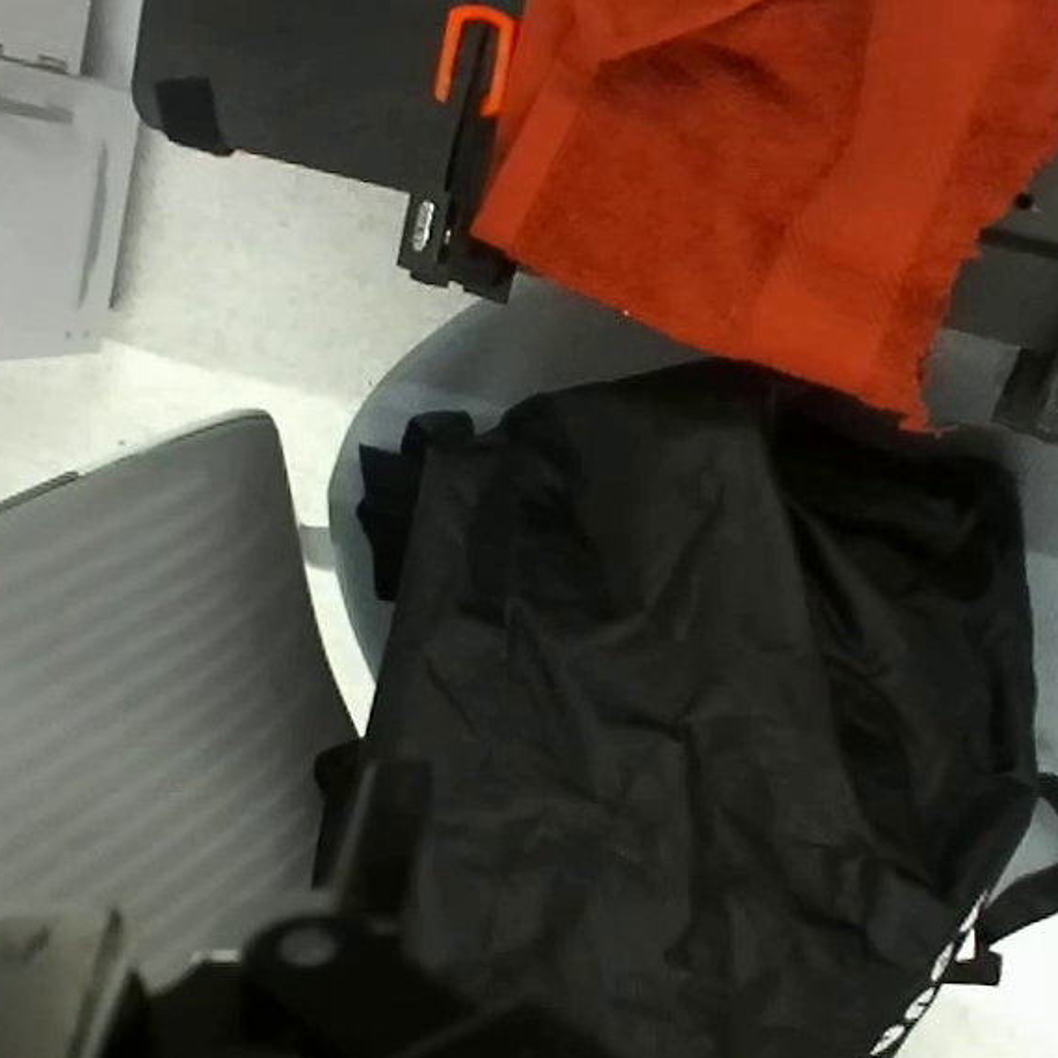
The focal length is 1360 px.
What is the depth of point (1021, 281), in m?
0.525
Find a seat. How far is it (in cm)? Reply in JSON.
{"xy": [19, 726], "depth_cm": 61.8}
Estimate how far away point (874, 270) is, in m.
0.523
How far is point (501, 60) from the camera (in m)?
0.554
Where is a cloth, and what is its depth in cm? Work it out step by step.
Position in the image: (763, 149)
Edges: (508, 94), (1006, 210)
Size in pixels = sqrt((1006 - 508)^2 + (210 - 94)^2) = 511 px
True size ≈ 20.3 cm
Depth = focal length * true size / size in pixels = 1360 * 20.3 / 511 = 54.0 cm
